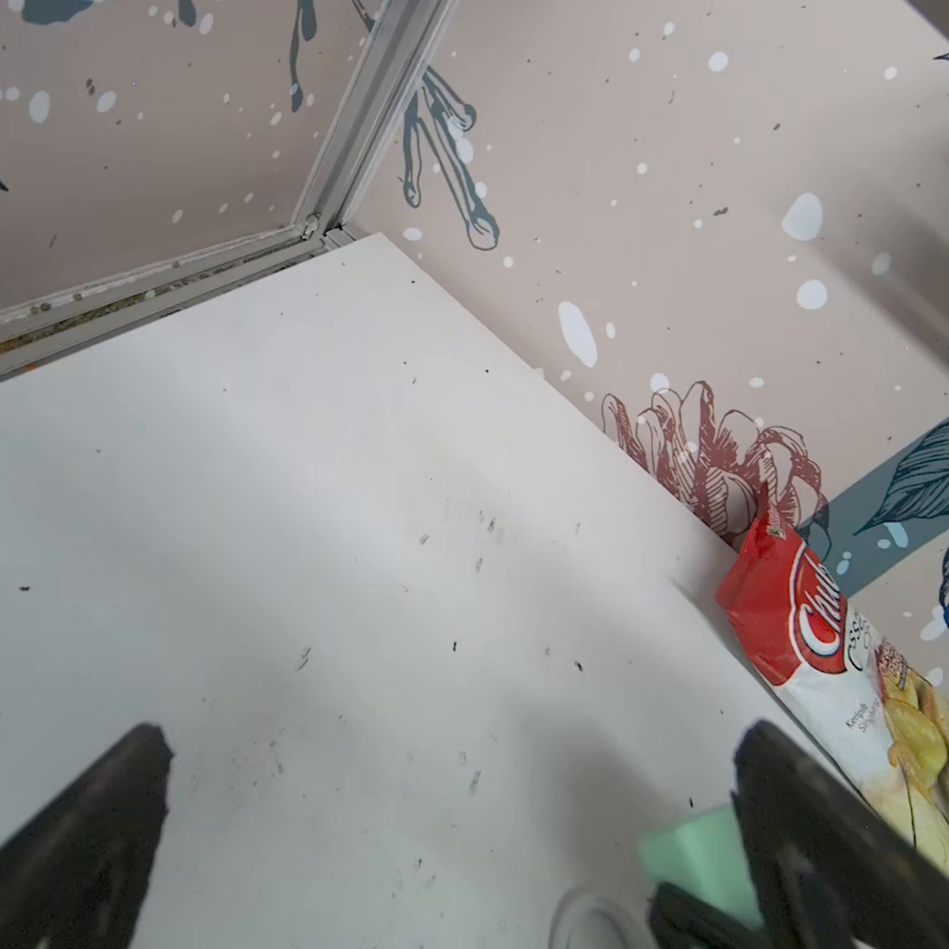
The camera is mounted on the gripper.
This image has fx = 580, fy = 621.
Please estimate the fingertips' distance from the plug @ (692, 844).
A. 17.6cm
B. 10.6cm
A

